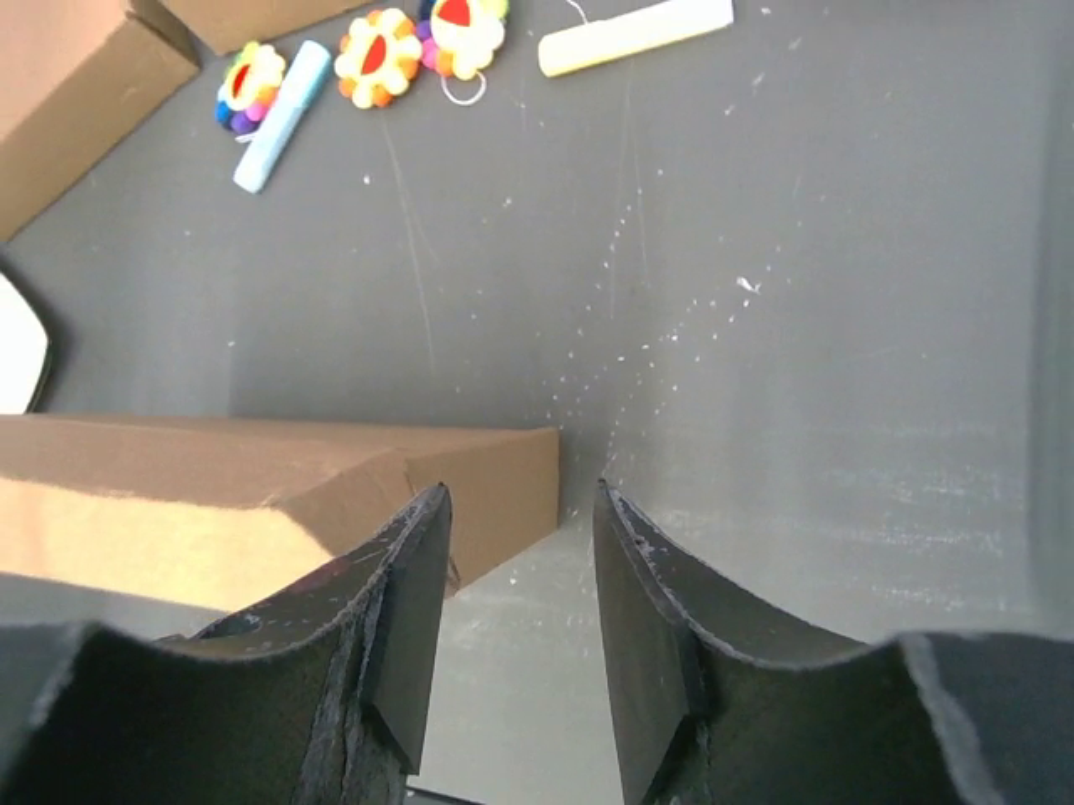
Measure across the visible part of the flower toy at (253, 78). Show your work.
Real size: about 6.8 cm
Edges: (232, 129), (267, 46)
Size in pixels = sqrt((267 - 232)^2 + (129 - 46)^2) = 90 px
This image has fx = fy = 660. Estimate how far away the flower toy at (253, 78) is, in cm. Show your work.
Depth = focal length * real size / size in pixels = 660 * 6.8 / 90 = 49.9 cm
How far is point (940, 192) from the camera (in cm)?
34.1
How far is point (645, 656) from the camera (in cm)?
8.6
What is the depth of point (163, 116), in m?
0.543
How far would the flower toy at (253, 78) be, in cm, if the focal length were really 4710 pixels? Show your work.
Depth = focal length * real size / size in pixels = 4710 * 6.8 / 90 = 355.9 cm
